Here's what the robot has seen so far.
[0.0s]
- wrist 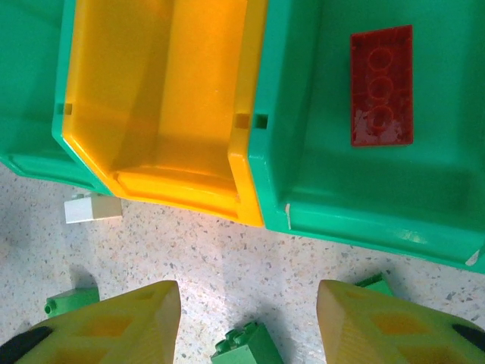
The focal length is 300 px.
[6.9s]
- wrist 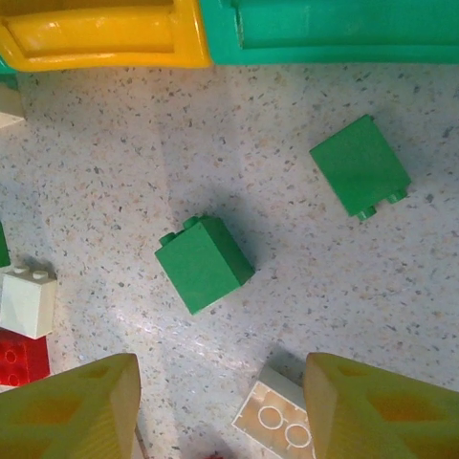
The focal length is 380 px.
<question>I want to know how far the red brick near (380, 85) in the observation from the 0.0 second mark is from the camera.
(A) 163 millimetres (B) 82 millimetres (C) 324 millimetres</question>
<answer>A</answer>
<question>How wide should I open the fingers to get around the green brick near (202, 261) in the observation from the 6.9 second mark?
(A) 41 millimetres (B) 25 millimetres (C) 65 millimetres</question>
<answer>A</answer>
